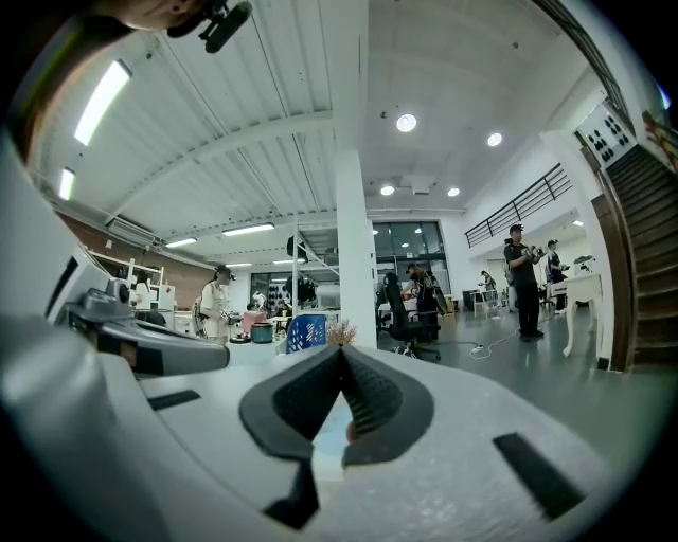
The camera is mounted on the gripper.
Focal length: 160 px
Distance of the file holder @ (306, 331) from the lens? -> The estimated depth of the file holder @ (306, 331) from the camera is 0.53 m.
What is the true 3D distance from the spot at pixel (256, 201) to the file holder @ (306, 331)? -> The straight-line distance between the spot at pixel (256, 201) and the file holder @ (306, 331) is 2.94 m.
Need the farther of the spot at pixel (356, 215) and the spot at pixel (256, 201) from the camera. -> Between the spot at pixel (356, 215) and the spot at pixel (256, 201), the object deeper in the scene is the spot at pixel (256, 201).
